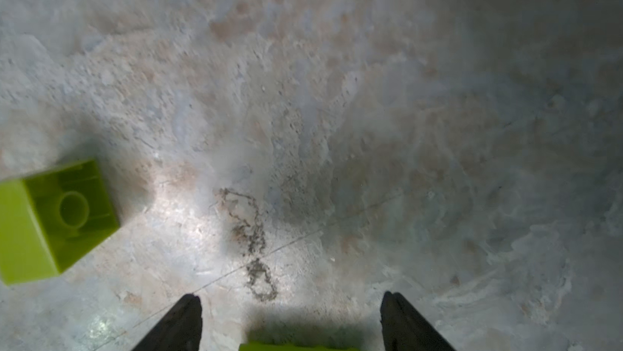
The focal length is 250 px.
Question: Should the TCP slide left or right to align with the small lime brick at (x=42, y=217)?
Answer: left

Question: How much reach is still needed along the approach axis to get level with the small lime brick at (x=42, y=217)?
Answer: about 0.007 meters

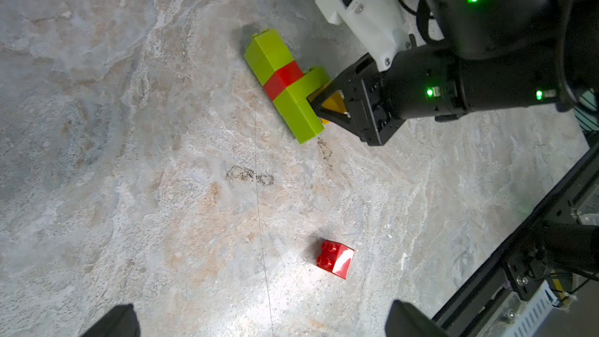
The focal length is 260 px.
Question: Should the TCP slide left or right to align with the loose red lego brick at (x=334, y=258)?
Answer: right

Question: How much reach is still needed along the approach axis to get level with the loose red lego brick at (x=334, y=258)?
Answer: about 0.150 meters

